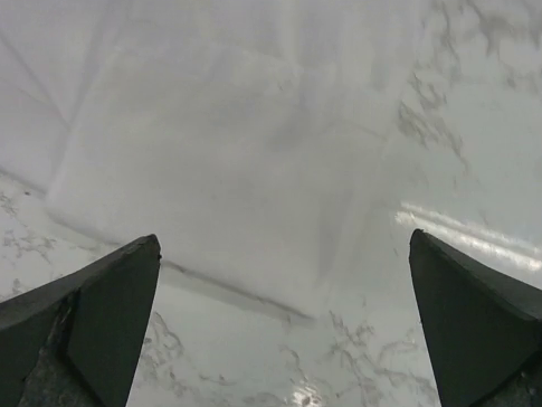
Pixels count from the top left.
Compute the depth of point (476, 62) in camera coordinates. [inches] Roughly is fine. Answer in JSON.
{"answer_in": 13}
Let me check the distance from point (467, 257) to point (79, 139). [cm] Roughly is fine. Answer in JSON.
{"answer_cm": 32}
